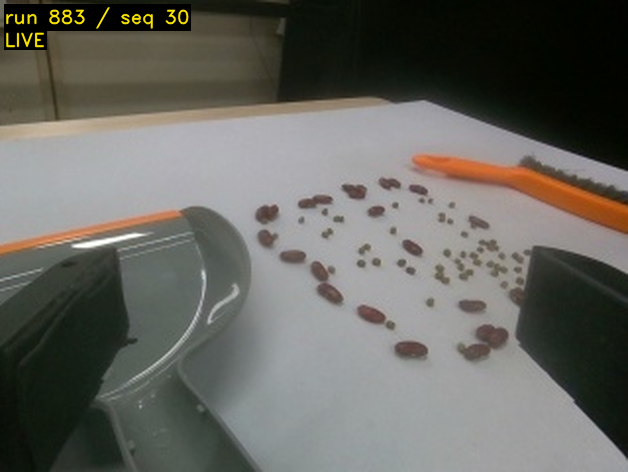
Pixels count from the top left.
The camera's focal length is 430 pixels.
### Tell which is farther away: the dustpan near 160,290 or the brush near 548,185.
brush

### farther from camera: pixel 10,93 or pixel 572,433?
pixel 10,93

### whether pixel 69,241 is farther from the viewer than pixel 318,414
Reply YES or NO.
YES.

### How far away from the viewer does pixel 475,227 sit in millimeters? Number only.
354

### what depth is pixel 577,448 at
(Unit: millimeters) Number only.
190

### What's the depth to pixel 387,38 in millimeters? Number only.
1302

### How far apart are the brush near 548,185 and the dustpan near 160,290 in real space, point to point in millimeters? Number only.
370

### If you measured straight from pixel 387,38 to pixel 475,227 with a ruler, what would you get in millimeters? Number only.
1119

